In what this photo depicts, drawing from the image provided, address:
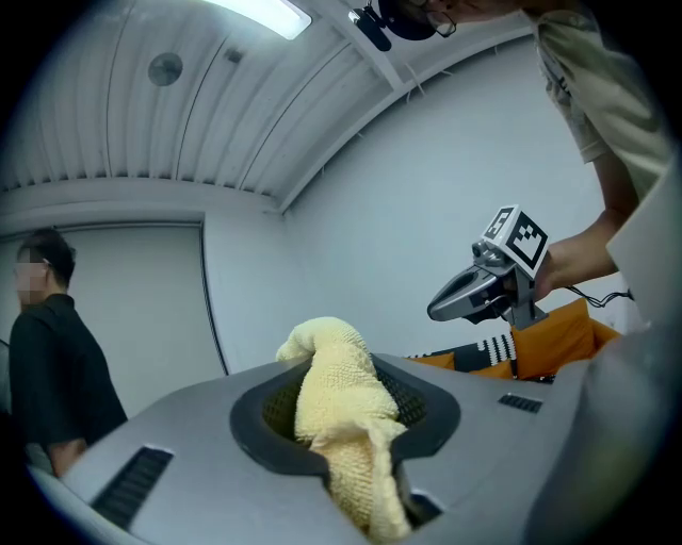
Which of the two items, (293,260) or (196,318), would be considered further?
(293,260)

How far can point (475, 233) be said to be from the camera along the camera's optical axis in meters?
0.964

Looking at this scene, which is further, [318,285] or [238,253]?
[318,285]

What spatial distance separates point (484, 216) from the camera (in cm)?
91.4

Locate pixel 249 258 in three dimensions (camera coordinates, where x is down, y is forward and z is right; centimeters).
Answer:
(-16.2, 160.9, -98.8)

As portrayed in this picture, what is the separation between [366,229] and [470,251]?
919 mm

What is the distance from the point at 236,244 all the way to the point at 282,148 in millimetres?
1160

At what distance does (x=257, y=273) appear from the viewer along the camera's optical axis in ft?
5.286

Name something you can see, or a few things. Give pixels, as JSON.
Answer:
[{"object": "cloth", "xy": [339, 405]}]

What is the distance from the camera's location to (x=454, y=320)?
42.29 inches

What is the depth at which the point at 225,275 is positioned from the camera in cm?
135.4

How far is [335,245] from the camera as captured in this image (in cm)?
174.2

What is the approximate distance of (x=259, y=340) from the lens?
53.24 inches

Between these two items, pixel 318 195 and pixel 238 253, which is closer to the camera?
pixel 238 253

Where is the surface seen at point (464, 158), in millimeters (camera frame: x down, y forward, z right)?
(-922, 932, 984)

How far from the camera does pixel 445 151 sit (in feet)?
3.303

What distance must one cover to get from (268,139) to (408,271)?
1872 mm

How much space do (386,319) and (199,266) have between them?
1932 millimetres
